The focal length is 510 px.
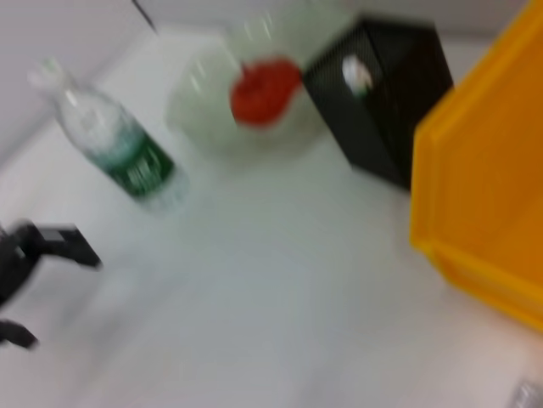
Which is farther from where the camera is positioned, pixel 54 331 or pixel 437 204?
pixel 54 331

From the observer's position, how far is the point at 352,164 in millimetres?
436

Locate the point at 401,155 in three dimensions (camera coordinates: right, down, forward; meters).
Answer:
(0.089, -0.035, 0.369)

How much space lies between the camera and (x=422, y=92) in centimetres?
35.1

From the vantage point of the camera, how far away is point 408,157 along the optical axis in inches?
14.66

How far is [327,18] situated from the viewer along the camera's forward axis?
0.550m

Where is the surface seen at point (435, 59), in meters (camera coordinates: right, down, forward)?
(0.106, -0.098, 0.346)

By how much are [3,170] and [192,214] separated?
45.5 cm

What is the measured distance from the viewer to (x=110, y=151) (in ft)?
1.551

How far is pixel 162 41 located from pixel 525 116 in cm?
68.3

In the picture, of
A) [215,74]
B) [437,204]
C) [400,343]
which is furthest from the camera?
[215,74]

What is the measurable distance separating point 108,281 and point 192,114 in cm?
19.8

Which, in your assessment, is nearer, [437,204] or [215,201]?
[437,204]

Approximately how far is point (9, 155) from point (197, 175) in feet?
1.487

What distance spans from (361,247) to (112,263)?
267 mm

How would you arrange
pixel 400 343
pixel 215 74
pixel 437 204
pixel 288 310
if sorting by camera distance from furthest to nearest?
pixel 215 74, pixel 288 310, pixel 400 343, pixel 437 204

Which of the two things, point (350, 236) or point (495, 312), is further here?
point (350, 236)

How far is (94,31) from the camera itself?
85.3 centimetres

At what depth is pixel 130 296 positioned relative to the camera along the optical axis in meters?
0.474

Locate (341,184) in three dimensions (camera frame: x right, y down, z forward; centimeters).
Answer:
(5.5, -1.7, 43.8)

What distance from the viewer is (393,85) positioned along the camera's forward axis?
333mm

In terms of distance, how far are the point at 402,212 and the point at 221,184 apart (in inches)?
7.96

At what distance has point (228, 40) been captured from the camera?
2.025ft
